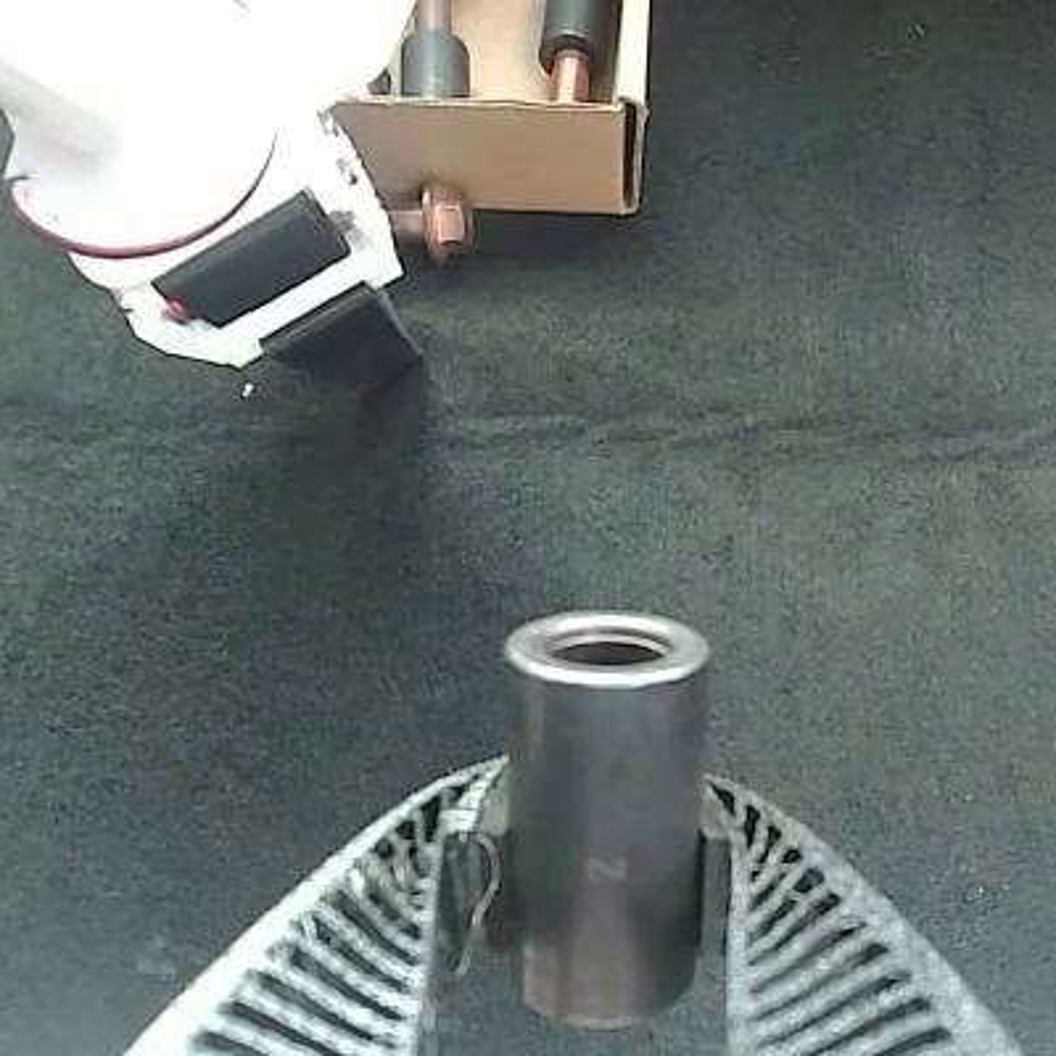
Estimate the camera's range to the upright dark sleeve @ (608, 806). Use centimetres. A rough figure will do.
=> Roughly 11 cm.
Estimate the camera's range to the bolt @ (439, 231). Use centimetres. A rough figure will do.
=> Roughly 30 cm.
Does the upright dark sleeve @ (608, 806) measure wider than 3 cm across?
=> No.
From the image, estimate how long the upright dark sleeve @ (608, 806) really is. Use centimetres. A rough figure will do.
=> It's about 4 cm long.
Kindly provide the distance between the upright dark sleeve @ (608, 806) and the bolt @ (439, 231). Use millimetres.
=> ~219 mm
